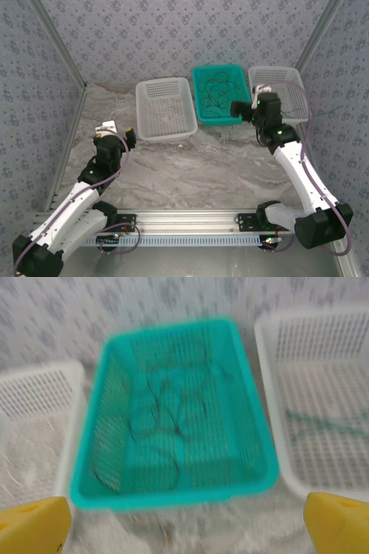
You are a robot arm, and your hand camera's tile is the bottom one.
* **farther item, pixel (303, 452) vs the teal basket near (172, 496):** pixel (303, 452)
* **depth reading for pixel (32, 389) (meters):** 0.475
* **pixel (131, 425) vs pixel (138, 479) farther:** pixel (131, 425)
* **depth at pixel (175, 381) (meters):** 0.521
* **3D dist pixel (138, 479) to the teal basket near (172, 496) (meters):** 0.144
